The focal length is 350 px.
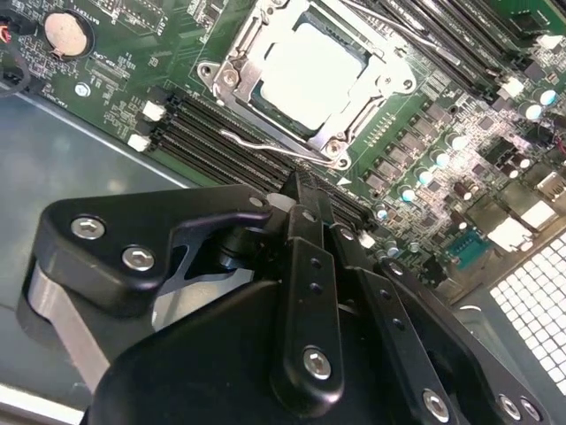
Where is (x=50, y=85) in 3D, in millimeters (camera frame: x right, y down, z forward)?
(-127, -69, 191)

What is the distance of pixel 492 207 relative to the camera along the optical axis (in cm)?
21.6

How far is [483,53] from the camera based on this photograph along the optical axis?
17.9 centimetres

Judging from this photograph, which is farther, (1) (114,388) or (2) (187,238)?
(2) (187,238)

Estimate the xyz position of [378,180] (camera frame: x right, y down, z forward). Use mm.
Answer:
(59, -19, 213)

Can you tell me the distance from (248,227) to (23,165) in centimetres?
16.8

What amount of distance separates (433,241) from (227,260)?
18.4 centimetres

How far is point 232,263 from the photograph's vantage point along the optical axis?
10.8 centimetres

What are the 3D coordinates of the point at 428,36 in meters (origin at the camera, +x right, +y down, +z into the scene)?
(0.075, -0.089, 0.177)

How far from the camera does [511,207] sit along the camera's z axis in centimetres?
20.9

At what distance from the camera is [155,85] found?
17.6 centimetres

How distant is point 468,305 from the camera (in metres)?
0.23

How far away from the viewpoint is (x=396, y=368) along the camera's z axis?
69mm

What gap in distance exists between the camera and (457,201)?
228 millimetres

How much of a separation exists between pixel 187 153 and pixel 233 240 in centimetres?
11.9

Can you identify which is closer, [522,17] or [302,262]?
[302,262]

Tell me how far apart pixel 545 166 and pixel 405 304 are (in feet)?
0.54

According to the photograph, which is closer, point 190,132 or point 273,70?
point 273,70

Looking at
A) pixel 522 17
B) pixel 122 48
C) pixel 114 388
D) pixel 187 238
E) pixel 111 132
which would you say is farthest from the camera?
pixel 111 132

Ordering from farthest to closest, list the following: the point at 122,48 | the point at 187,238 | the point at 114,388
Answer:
the point at 122,48 > the point at 187,238 > the point at 114,388

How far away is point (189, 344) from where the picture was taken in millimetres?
62

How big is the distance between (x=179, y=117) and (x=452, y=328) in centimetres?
16.7
